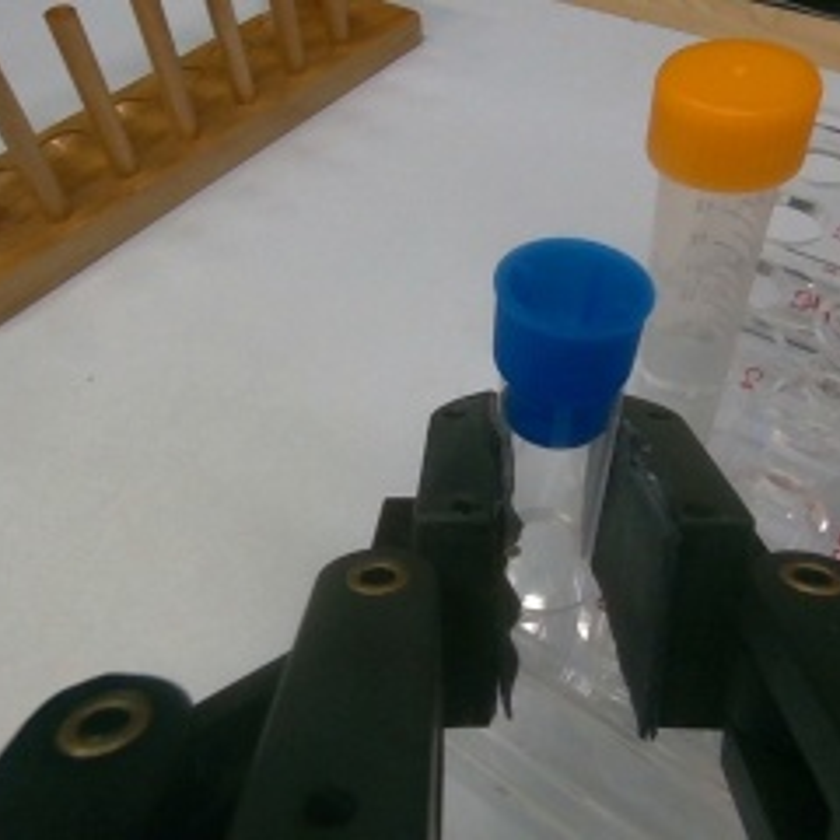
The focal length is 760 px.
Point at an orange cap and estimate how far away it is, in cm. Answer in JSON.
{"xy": [736, 96], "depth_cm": 9.2}
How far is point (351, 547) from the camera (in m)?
0.193
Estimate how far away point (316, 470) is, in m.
0.209
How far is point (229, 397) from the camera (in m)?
0.228
